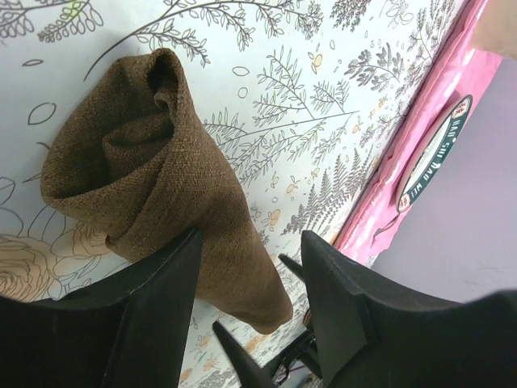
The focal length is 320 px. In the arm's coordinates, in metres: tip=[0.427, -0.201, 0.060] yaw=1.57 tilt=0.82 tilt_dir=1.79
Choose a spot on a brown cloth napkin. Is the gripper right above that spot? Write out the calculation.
Brown cloth napkin: pixel (135, 169)
Spot straight below the gripper: (233, 223)
Error right in the picture ≈ -0.035 m
Error up in the picture ≈ 0.045 m
Picture right, in the arm's axes = (cos(yaw), sin(yaw)) = (cos(1.57), sin(1.57)) = (0.001, 1.000)
Picture up, in the arm's axes = (-sin(yaw), cos(yaw)) = (-1.000, 0.001)
Move = error right × picture right + error up × picture up = -0.035 × (0.001, 1.000) + 0.045 × (-1.000, 0.001) = (-0.045, -0.035) m
New position = tip + move = (0.427, -0.201) + (-0.045, -0.035) = (0.382, -0.236) m
Distance to move = √((-0.045)² + (-0.035)²) = 0.057 m
Lined up (within 0.02 m)? 0.057 ≥ 0.02, so no
